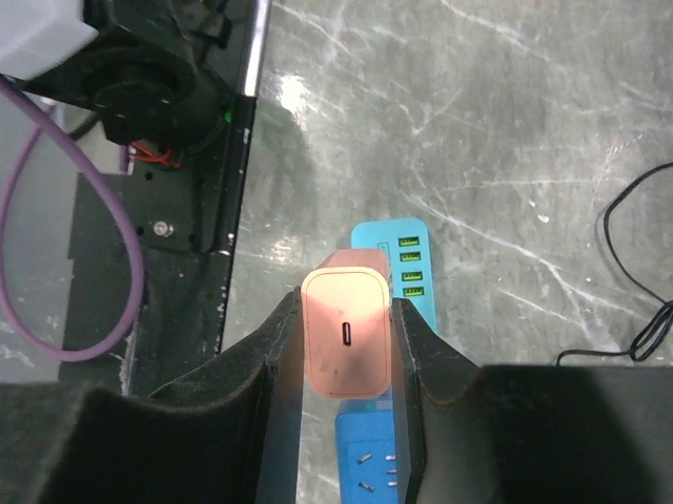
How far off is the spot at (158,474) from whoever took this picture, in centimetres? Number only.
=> 4.6
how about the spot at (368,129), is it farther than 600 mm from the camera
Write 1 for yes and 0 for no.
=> 0
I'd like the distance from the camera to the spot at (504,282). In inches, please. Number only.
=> 11.8
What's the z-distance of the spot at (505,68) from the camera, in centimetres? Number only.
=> 30.6
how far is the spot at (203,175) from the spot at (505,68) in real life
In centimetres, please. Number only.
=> 22.5
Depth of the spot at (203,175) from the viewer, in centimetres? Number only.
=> 33.3
